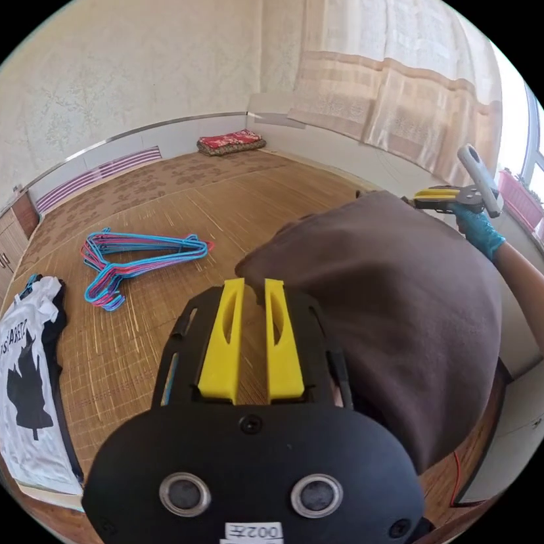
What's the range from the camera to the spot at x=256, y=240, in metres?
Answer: 0.572
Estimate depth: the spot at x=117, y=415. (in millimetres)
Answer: 197
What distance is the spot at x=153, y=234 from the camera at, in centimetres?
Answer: 57.5
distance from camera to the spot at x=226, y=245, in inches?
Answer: 21.5
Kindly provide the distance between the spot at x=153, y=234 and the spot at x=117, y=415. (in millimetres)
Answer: 569
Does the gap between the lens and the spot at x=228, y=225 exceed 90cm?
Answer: No.
